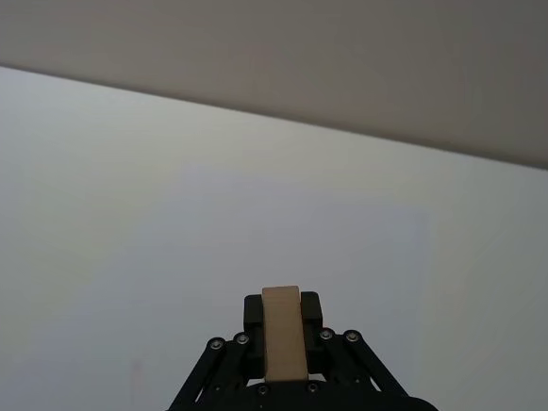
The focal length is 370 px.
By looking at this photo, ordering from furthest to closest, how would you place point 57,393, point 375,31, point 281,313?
1. point 375,31
2. point 57,393
3. point 281,313

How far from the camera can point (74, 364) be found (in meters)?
0.213

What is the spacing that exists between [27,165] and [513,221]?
42.9cm

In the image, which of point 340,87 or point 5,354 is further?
point 340,87

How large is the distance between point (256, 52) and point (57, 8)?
0.248 m

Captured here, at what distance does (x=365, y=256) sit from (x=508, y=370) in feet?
0.339

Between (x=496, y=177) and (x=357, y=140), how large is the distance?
12.3cm

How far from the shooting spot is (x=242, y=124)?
0.387m

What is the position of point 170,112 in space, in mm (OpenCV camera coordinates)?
(-115, -103, 410)

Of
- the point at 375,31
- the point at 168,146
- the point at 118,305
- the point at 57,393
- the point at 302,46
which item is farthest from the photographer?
the point at 168,146

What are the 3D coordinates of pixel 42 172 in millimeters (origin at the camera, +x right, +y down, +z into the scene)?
(-218, -31, 346)

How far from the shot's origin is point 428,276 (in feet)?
0.811

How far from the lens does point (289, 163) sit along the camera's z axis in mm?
339

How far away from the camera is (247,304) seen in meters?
0.163

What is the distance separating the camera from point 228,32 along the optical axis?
35.8 cm

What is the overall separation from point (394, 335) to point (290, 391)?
0.129 m

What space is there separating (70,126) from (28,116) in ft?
0.219

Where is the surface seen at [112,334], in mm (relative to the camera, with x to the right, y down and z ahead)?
(-99, 79, 226)

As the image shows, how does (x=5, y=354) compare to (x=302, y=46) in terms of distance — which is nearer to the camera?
(x=5, y=354)

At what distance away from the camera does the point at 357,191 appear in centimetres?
30.9

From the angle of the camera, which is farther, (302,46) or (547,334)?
(302,46)

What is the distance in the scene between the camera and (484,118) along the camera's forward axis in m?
0.317

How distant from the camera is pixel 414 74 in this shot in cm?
31.7
